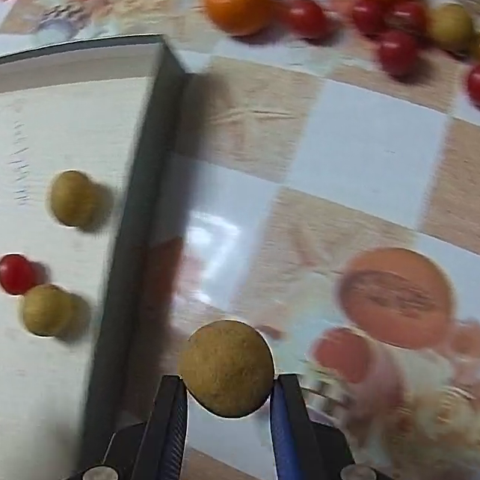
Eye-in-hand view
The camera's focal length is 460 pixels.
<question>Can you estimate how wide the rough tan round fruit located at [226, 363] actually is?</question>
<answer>I'd put it at 2.5 centimeters.</answer>
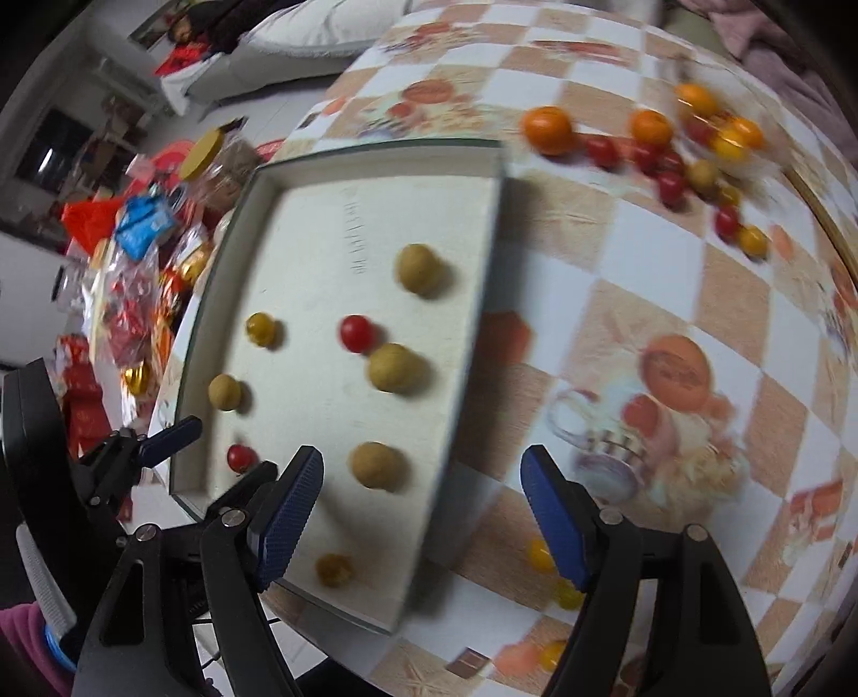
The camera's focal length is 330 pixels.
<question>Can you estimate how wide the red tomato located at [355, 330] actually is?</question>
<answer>I'd put it at 2.0 centimeters.</answer>
